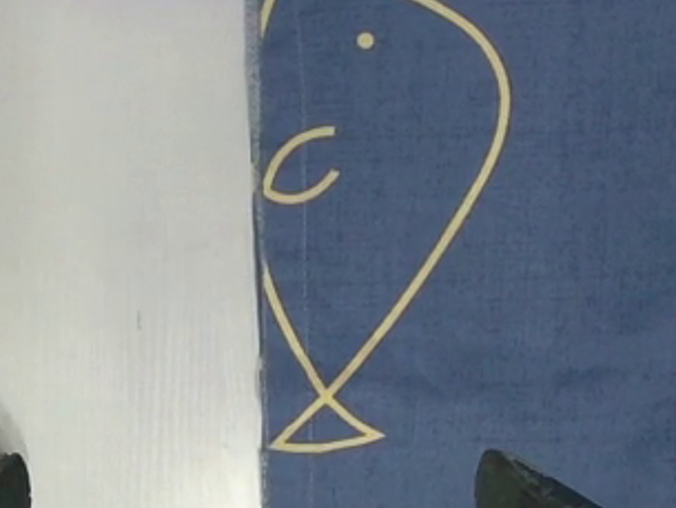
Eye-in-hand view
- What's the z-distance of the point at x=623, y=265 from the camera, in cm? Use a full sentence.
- The distance between the lens and the point at x=623, y=265 is 39.5 cm.
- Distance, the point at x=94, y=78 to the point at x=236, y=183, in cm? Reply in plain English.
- Straight-line distance, the point at x=94, y=78 to the point at x=236, y=183: 7.5 cm.
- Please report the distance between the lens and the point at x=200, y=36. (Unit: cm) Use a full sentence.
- From where the picture was taken, the point at x=200, y=36 is about 37.9 cm away.
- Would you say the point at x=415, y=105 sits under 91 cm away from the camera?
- yes
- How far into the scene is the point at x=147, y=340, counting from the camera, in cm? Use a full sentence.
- The point at x=147, y=340 lies at roughly 37.8 cm from the camera.
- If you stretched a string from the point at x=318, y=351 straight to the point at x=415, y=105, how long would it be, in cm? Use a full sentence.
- In the real scene, the point at x=318, y=351 and the point at x=415, y=105 are separated by 11.4 cm, point to point.
